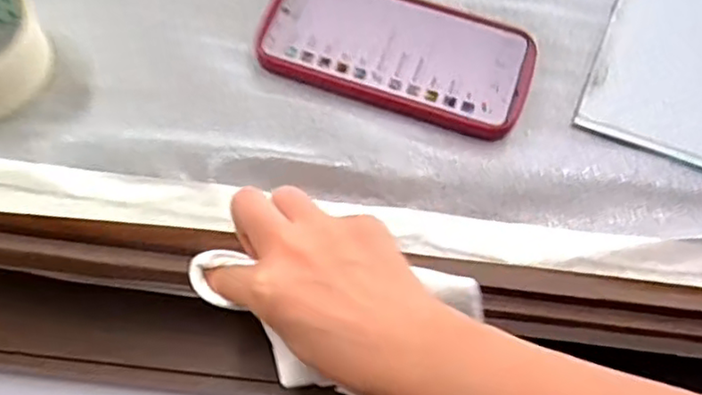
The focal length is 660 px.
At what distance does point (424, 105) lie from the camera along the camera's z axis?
0.410 metres

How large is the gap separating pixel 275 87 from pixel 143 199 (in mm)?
105

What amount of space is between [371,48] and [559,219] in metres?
0.155

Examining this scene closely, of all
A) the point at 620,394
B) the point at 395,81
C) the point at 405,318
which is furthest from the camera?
the point at 395,81

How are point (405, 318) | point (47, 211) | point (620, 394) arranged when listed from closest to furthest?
point (620, 394) → point (405, 318) → point (47, 211)

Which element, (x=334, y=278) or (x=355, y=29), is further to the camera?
(x=355, y=29)

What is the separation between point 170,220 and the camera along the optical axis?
373 mm

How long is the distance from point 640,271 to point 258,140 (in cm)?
23.0

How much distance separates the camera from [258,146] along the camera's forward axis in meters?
0.388

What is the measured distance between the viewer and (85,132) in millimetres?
394

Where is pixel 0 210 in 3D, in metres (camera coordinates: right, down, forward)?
(-0.203, 0.008, 0.371)

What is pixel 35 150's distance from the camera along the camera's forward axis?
15.25 inches

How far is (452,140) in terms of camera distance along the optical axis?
406mm

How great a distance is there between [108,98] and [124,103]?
12 mm

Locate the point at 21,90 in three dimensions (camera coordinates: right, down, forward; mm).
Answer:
(-201, -65, 398)

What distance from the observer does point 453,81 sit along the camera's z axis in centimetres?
41.9

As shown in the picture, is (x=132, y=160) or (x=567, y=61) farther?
(x=567, y=61)

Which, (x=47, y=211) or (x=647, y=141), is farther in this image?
(x=647, y=141)

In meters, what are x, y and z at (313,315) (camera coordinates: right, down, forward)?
(-0.018, 0.054, 0.297)

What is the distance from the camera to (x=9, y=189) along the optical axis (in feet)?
1.231

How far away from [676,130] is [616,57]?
2.46 inches

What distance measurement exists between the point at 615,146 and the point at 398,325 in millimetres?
206

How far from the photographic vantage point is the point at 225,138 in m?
0.390
